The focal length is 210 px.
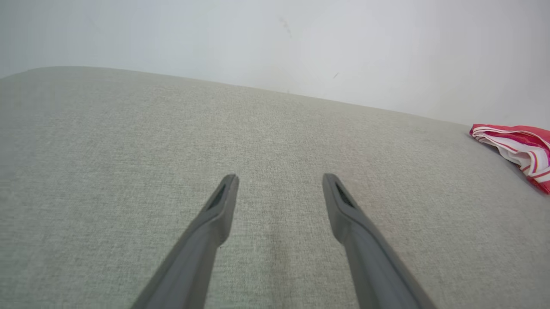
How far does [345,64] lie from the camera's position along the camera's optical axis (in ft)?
1.791

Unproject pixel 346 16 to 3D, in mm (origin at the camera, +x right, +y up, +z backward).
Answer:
(164, 299, -476)

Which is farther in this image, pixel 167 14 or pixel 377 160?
pixel 167 14

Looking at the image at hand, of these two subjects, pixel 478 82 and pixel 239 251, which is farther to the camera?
pixel 478 82

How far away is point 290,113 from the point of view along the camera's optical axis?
0.956 ft

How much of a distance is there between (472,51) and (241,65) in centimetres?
65.3

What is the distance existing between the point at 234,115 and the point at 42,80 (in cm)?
25.9

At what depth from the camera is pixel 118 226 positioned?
0.430 feet

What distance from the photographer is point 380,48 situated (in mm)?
534

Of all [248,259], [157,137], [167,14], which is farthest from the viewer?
[167,14]

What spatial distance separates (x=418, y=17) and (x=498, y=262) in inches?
21.83

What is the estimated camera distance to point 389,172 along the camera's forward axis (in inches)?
8.93

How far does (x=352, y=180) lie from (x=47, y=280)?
0.224 meters

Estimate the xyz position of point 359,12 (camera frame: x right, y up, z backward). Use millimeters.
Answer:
(196, 307, -476)

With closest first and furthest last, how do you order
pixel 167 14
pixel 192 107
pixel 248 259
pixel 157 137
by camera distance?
pixel 248 259 → pixel 157 137 → pixel 192 107 → pixel 167 14

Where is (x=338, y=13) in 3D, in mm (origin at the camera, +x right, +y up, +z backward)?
(146, 301, -470)

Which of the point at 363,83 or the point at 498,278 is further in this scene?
the point at 363,83

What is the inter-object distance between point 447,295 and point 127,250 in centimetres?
21.6

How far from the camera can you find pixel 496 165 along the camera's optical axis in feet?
0.973

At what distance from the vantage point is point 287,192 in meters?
0.176

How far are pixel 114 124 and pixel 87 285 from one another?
14.8 centimetres

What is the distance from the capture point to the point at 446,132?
0.347 meters

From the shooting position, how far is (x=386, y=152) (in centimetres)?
25.6
